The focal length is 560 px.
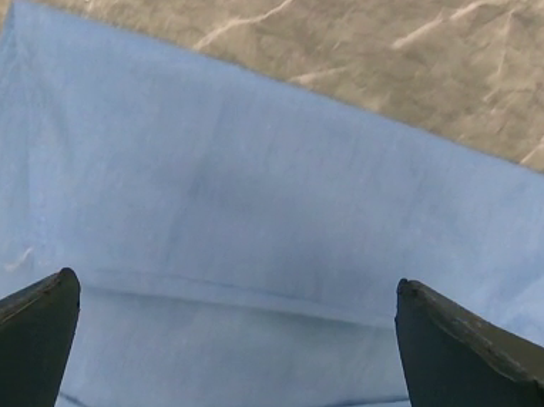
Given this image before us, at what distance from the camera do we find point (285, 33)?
9.16 inches

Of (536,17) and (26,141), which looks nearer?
(26,141)

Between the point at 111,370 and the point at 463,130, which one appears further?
the point at 463,130

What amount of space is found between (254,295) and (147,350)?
51 millimetres

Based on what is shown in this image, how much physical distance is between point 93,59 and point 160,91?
29mm

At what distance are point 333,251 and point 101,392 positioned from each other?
11.5 cm

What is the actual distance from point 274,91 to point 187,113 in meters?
0.037

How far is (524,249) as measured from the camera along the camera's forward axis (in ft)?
0.834

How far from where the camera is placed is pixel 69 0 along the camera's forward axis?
217mm

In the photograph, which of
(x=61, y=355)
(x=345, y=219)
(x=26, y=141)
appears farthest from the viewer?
(x=345, y=219)

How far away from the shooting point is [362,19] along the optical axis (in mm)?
238

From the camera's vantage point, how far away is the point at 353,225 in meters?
0.241

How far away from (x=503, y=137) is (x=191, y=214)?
144mm

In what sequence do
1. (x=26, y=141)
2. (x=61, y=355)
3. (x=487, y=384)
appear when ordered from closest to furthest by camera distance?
(x=487, y=384) < (x=61, y=355) < (x=26, y=141)

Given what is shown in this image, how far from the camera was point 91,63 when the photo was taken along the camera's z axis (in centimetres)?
21.9

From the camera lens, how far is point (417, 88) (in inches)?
9.64

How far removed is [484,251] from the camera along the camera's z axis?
0.252 meters

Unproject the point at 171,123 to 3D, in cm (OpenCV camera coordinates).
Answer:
(-4.1, -3.2, 22.5)

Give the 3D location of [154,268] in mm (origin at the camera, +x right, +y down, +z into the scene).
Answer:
(-49, 27, 229)

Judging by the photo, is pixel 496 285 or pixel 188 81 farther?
pixel 496 285

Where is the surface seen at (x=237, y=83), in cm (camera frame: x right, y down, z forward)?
(-1.4, -4.9, 22.9)

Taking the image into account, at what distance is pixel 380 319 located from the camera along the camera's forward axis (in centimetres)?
24.7

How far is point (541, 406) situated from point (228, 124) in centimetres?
17.5
